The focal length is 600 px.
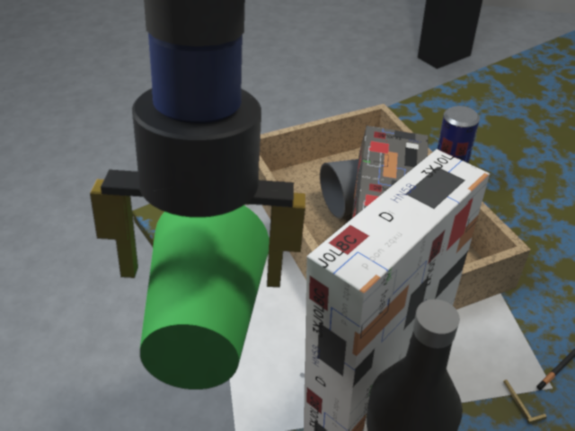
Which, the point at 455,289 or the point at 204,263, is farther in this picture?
the point at 455,289

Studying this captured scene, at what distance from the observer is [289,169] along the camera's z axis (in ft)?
3.353

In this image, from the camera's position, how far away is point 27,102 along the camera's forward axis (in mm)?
2754

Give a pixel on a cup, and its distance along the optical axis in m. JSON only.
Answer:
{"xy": [201, 296], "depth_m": 0.369}

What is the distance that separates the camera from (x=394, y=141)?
852mm

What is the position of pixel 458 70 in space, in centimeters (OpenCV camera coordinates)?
(83.3, -70.7, 293.7)

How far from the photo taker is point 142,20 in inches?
132.96

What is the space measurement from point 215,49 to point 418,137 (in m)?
0.610

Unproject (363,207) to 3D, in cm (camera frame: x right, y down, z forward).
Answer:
(9.9, -1.0, 78.3)

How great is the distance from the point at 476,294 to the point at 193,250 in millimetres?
514

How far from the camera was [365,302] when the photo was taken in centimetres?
44.7

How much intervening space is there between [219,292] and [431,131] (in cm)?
81.8

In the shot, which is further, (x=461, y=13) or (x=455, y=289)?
(x=461, y=13)

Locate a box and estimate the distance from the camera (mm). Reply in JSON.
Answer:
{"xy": [383, 285], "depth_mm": 459}

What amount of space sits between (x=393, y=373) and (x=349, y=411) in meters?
0.095

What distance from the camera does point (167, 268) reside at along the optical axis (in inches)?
15.42

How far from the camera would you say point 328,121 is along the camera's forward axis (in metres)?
0.998

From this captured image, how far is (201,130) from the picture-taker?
30.9 cm

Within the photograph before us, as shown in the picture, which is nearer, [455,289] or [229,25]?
[229,25]
